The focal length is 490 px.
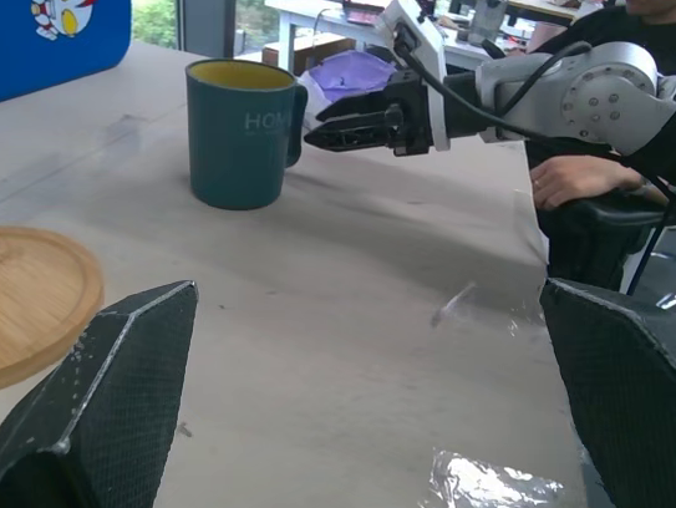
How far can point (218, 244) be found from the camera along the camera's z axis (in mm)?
327

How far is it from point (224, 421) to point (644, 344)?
0.593 ft

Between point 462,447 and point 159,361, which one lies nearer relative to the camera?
point 159,361

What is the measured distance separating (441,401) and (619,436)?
17.4 cm

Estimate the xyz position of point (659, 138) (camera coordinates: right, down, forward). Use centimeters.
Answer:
(20.1, -7.2, 31.2)

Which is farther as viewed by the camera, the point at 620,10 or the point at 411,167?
the point at 620,10

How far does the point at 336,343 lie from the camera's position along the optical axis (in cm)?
26.6

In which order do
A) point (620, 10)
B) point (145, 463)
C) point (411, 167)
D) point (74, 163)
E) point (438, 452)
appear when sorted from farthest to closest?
point (620, 10)
point (411, 167)
point (74, 163)
point (438, 452)
point (145, 463)

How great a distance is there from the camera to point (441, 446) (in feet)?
0.720

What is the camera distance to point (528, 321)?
30.4cm

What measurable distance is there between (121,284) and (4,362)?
79 millimetres

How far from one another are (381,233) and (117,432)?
313mm

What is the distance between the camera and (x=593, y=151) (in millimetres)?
332

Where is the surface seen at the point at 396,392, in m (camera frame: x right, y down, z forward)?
(0.029, 0.069, 0.242)

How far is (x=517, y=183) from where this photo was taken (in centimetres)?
50.6

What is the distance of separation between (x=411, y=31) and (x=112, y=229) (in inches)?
9.33

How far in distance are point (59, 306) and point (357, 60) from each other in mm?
431

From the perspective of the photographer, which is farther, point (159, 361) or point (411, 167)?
point (411, 167)

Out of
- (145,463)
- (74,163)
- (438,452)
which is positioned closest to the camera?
(145,463)

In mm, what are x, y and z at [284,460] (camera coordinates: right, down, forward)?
(-22, 86, 202)

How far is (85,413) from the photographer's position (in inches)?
2.25

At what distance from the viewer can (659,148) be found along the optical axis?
1.035ft

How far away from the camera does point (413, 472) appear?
20.7cm
